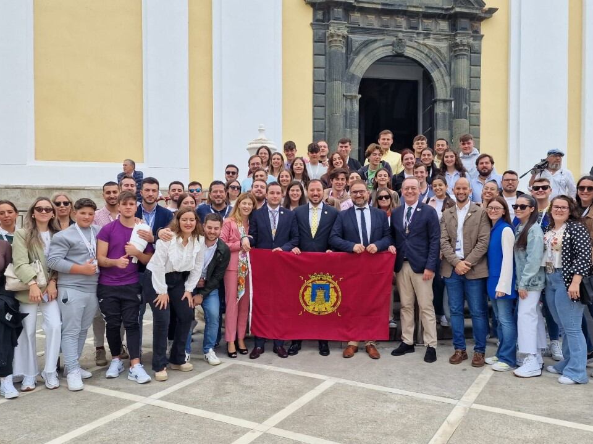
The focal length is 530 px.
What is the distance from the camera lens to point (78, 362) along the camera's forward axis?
5138 mm

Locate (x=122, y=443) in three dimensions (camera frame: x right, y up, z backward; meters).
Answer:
(-1.26, -1.60, -3.83)

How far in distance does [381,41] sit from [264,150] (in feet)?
22.1

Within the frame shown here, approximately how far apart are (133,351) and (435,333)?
3.26 meters

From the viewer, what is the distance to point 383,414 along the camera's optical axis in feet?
14.4

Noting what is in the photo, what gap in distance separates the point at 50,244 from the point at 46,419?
160cm

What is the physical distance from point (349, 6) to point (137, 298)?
10.8 m

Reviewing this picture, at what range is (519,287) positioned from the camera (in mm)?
5342

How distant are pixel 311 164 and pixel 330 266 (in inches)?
113

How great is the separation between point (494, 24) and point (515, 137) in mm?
3115

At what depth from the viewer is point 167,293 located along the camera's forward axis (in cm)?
538

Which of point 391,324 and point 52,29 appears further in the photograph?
point 52,29

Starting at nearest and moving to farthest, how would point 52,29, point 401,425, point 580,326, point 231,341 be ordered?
point 401,425, point 580,326, point 231,341, point 52,29

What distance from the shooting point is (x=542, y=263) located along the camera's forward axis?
526 cm

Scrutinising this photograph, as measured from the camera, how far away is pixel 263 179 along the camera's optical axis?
23.5ft

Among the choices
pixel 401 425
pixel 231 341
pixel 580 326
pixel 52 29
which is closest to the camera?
pixel 401 425

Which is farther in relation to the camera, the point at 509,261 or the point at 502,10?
the point at 502,10

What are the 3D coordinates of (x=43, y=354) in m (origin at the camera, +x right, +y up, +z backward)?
(-2.98, -1.56, -6.25)

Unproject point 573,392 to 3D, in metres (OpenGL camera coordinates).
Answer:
(2.56, -1.58, -4.88)

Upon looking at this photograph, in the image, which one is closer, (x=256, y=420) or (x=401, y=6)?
(x=256, y=420)

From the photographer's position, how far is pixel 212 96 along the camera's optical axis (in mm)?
13528

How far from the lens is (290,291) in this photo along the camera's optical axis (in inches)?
249

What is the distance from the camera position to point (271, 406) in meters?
4.55
